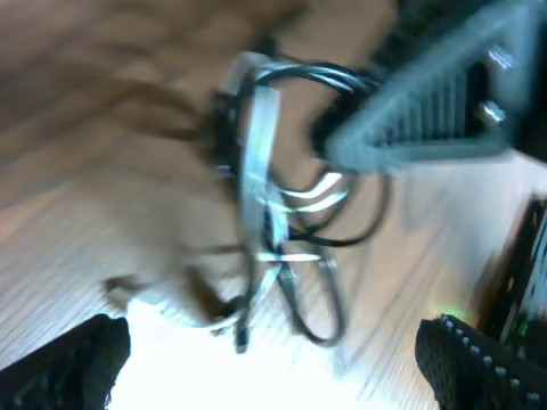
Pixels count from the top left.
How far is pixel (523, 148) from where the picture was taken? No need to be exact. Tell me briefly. Roughly 142 millimeters.
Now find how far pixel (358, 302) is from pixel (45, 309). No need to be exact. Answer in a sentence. The distance is about 218 millimeters.
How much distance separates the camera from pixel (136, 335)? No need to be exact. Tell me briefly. Looks like 201 millimeters.
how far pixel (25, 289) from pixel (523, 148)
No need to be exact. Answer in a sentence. It comes to 225 millimeters.
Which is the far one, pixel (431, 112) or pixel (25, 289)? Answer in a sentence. Pixel (25, 289) is the farther one.
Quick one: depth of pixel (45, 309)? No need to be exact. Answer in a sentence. It's roughly 178 millimeters from the lens.
